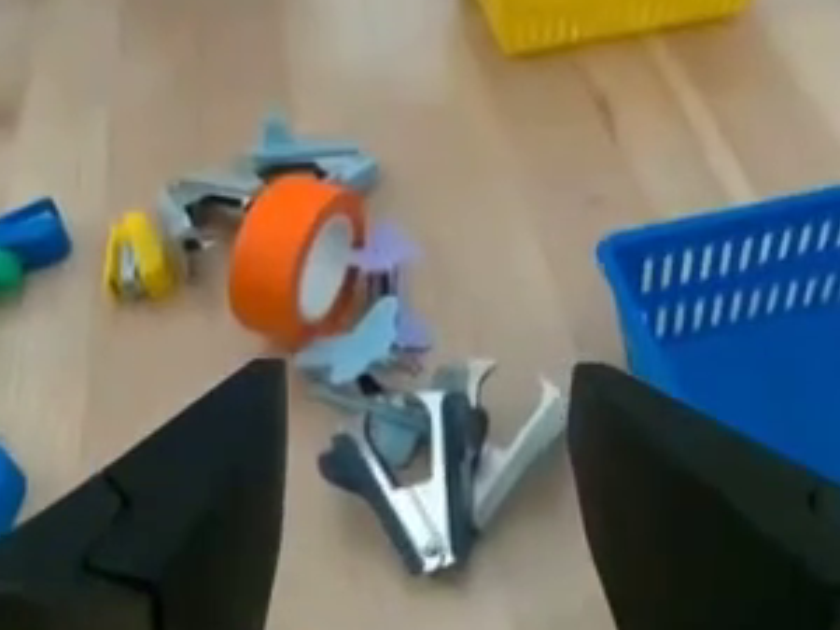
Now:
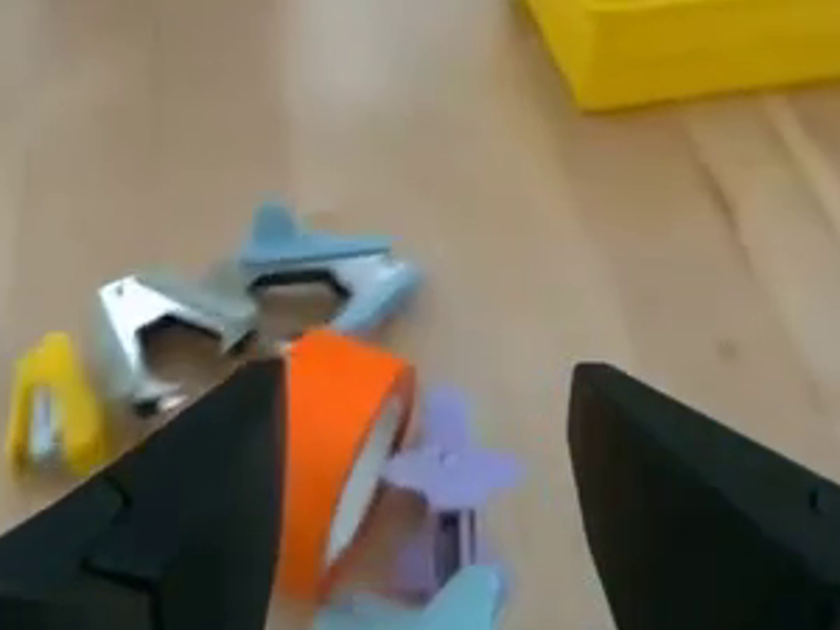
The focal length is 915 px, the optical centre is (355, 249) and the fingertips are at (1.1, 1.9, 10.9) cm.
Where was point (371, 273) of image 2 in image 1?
[342, 165]
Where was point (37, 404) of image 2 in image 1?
[123, 252]
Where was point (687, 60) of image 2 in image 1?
[575, 10]
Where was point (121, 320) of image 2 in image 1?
[177, 201]
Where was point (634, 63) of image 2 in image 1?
[535, 15]
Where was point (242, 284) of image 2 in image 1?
[253, 169]
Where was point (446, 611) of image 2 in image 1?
[370, 323]
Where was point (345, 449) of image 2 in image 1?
[298, 236]
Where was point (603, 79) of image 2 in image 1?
[514, 29]
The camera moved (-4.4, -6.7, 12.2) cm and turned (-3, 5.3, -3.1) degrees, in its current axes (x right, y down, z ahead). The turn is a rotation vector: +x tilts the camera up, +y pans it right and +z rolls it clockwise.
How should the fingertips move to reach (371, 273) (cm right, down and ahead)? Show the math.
Match in image 1: (342, 165)
Lens distortion: small
With the camera's turn undone = (342, 165) rotated by (3, -5.3, 3.1) degrees = (263, 113)
Parallax in y = 113 - 273 = -160 px
Pixels from centre = 113 - 249 = -136 px
Depth = (focal length × move down - pixels from centre × move ahead) / parallax = (915 × (-6.7) - (-136) × 12.2) / (-160) = (-6130.5 - (-1659.2)) / (-160) = -4471.3 / (-160) = 27.9 cm
Right of the camera = (x - centre x) × depth / focal length = (371 - 355) × 27.9 / 915 = 0.5 cm
Down from the camera = (y - centre y) × depth / focal length = (273 - 249) × 27.9 / 915 = 0.7 cm
Offset = (right, down, depth) - fingertips = (0.5, 0.7, 27.9) - (1.1, 1.9, 10.9) = (-0.6, -1.2, 17.0) cm
Between the fingers? no
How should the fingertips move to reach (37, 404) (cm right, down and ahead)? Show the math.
Match in image 1: (123, 252)
Lens distortion: small
With the camera's turn undone = (123, 252) rotated by (3, -5.3, 3.1) degrees = (32, 188)
Parallax in y = 188 - 404 = -216 px
Pixels from centre = 188 - 249 = -61 px
Depth = (focal length × move down - pixels from centre × move ahead) / parallax = (915 × (-6.7) - (-61) × 12.2) / (-216) = (-6130.5 - (-744.2)) / (-216) = -5386.3 / (-216) = 24.9 cm
Right of the camera = (x - centre x) × depth / focal length = (37 - 355) × 24.9 / 915 = -8.7 cm
Down from the camera = (y - centre y) × depth / focal length = (404 - 249) × 24.9 / 915 = 4.2 cm
Offset = (right, down, depth) - fingertips = (-8.7, 4.2, 24.9) - (1.1, 1.9, 10.9) = (-9.8, 2.3, 14.0) cm
Between the fingers? no
